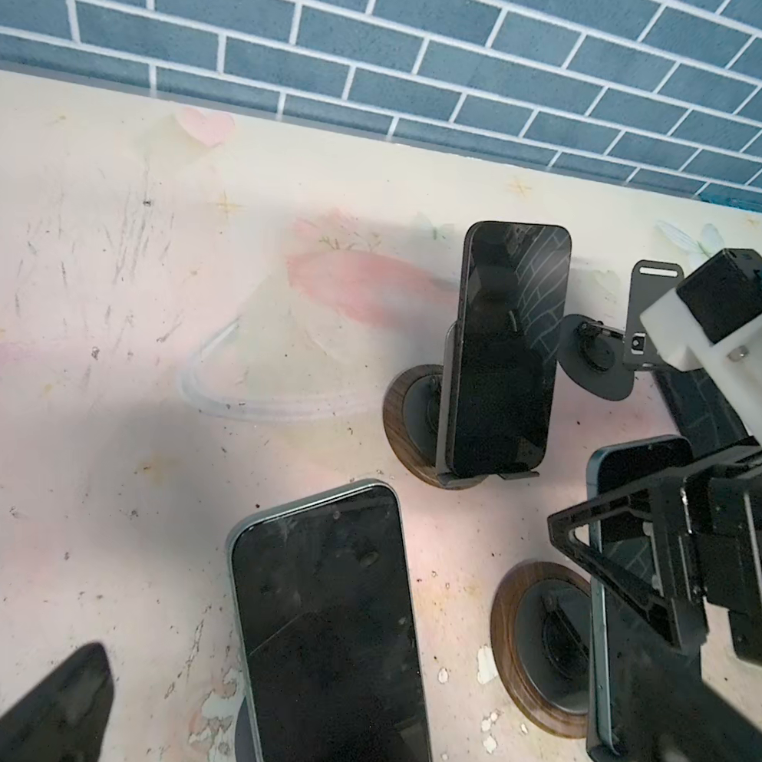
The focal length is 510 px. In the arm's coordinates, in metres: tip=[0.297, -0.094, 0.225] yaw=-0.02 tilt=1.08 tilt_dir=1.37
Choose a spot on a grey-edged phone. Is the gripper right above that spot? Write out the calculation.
Grey-edged phone: pixel (323, 626)
Where the gripper would land: (256, 700)
Offset right in the image ≈ 0.023 m
Offset up in the image ≈ 0.021 m
Image right, in the arm's axes = (cos(yaw), sin(yaw)) = (cos(-0.02), sin(-0.02)) = (1.000, -0.020)
Image up, in the arm's axes = (-sin(yaw), cos(yaw)) = (0.020, 1.000)
Move = offset right × image right + offset up × image up = 0.023 × (1.000, -0.020) + 0.021 × (0.020, 1.000) = (0.023, 0.021) m
Goal = tip + move = (0.297, -0.094) + (0.023, 0.021) = (0.320, -0.073) m
Distance to move = √(0.023² + 0.021²) = 0.031 m
Lined up (within 0.02 m)? 0.031 ≥ 0.02, so no
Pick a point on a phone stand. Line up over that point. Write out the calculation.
Phone stand: pixel (527, 666)
Where the gripper would land: (256, 700)
Offset right in the image ≈ 0.177 m
Offset up in the image ≈ 0.020 m
Image right, in the arm's axes = (cos(yaw), sin(yaw)) = (cos(-0.02), sin(-0.02)) = (1.000, -0.020)
Image up, in the arm's axes = (-sin(yaw), cos(yaw)) = (0.020, 1.000)
Move = offset right × image right + offset up × image up = 0.177 × (1.000, -0.020) + 0.020 × (0.020, 1.000) = (0.177, 0.016) m
Goal = tip + move = (0.297, -0.094) + (0.177, 0.016) = (0.474, -0.078) m
Distance to move = √(0.177² + 0.016²) = 0.178 m
Lined up before moving (within 0.02 m)? 0.178 ≥ 0.02, so no
